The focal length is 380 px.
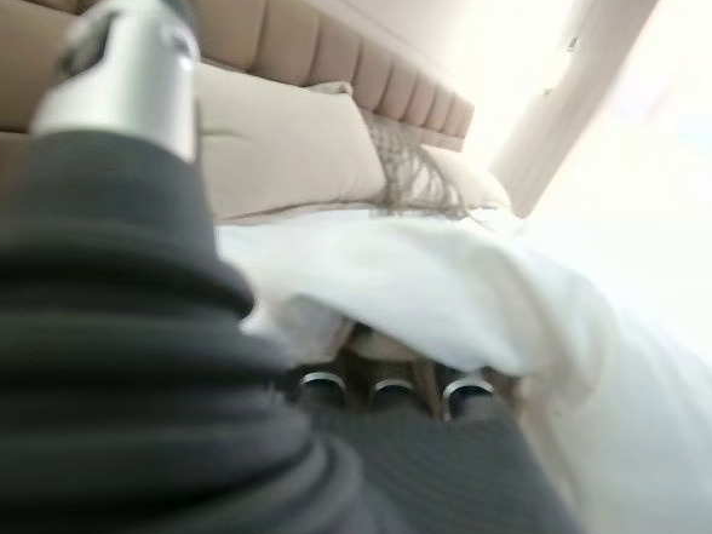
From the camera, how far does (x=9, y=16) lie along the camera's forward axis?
551mm

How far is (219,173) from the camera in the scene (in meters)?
0.664

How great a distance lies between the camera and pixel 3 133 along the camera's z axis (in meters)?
0.604

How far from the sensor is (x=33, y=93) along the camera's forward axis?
61.0 centimetres

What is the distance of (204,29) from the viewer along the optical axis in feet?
2.579

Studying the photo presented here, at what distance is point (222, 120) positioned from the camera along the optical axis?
694mm

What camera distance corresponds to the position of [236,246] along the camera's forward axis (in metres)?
0.602

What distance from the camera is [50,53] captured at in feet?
1.981
